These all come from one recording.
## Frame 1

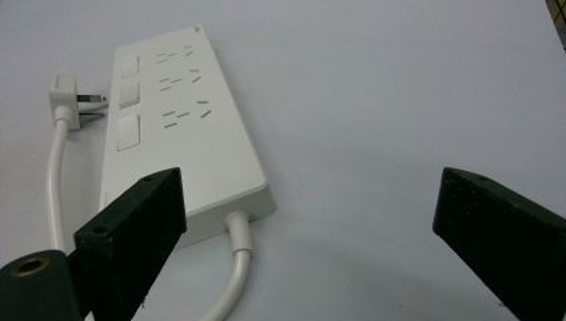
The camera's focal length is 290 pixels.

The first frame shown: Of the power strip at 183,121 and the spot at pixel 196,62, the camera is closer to the power strip at 183,121.
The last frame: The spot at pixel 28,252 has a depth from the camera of 16 cm.
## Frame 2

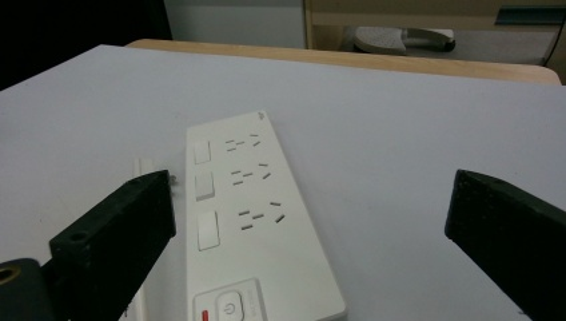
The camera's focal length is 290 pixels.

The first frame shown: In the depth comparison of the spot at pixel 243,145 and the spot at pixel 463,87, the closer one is the spot at pixel 243,145.
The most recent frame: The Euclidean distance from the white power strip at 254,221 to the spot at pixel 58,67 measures 59 cm.
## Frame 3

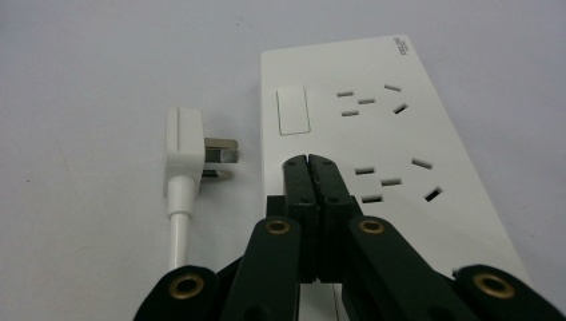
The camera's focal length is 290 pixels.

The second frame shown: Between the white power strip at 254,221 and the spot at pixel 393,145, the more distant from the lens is the spot at pixel 393,145.
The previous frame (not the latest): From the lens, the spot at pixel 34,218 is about 26 cm away.
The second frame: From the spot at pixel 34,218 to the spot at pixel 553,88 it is 54 cm.
